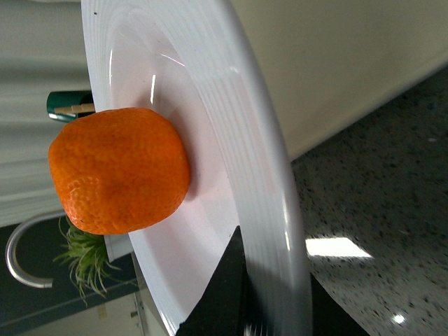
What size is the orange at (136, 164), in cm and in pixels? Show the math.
Physical size ≈ 6.5 cm
Edge pixels: (56, 190), (184, 150)
Apparent size = √((184 - 56)² + (190 - 150)²) = 134 px
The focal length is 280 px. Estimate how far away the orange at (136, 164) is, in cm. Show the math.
Depth = focal length · physical size / apparent size = 280 · 6.5 / 134 = 13.6 cm
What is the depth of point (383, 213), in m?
0.129
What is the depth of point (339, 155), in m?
0.142
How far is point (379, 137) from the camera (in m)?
0.122
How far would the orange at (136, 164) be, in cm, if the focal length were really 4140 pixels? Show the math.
Depth = focal length · physical size / apparent size = 4140 · 6.5 / 134 = 200.8 cm
